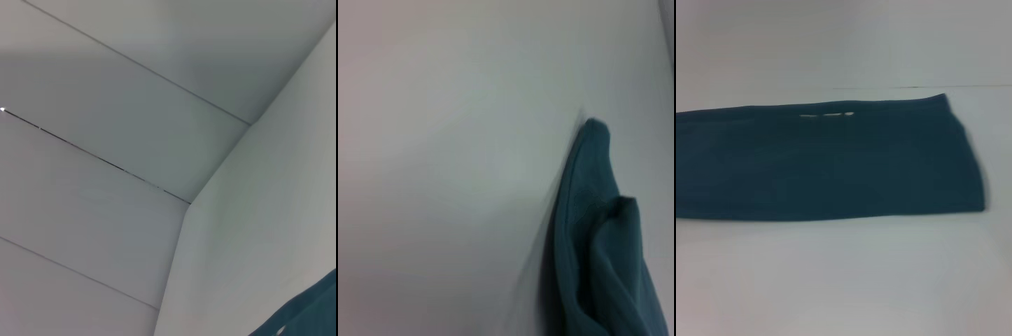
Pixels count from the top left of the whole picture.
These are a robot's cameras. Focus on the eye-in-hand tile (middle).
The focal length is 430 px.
- lens-to-surface at (666,222) distance (millimetres): 577
- the surface at (614,55) vs the surface at (644,53) nearer camera: surface at (614,55)
- front-most of the surface at (659,218), the surface at (550,15): surface at (550,15)
